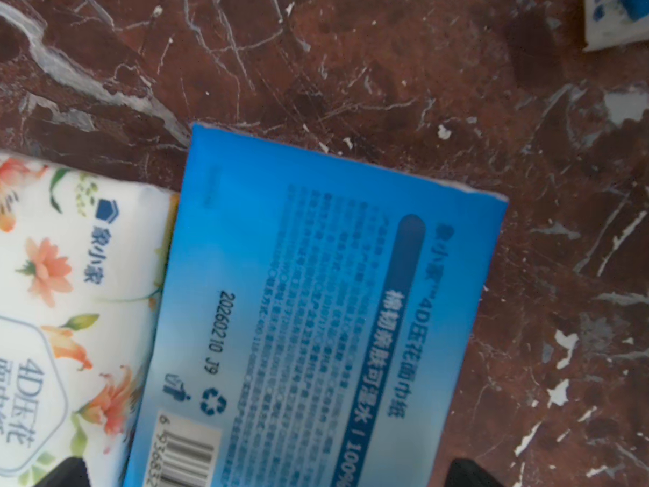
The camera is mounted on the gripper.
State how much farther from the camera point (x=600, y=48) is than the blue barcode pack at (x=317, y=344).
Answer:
75mm
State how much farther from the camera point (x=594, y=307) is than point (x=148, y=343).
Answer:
90mm
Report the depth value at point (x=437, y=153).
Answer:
177mm
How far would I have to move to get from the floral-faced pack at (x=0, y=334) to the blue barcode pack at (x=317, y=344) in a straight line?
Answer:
89mm
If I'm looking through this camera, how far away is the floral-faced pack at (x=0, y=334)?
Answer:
87mm
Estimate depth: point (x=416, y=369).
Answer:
102mm
